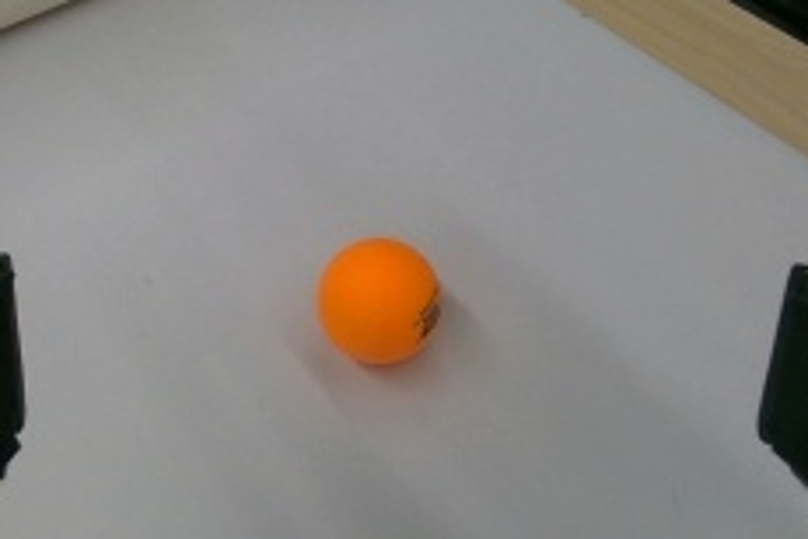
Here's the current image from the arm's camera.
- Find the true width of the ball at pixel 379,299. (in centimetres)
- I'd put it at 3.8 cm.
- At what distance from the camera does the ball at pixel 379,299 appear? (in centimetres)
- About 22.8 cm.
